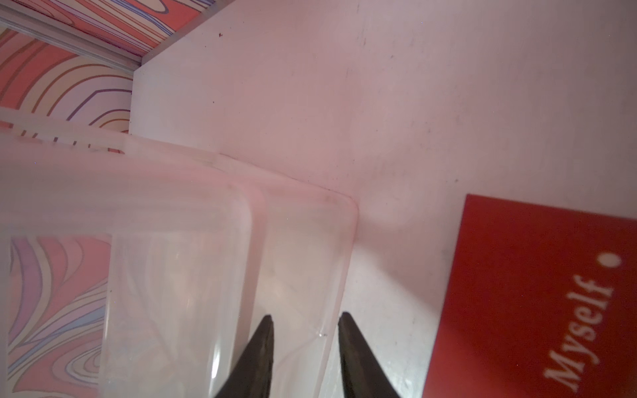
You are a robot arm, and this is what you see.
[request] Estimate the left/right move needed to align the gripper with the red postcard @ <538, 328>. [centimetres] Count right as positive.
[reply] 8.2
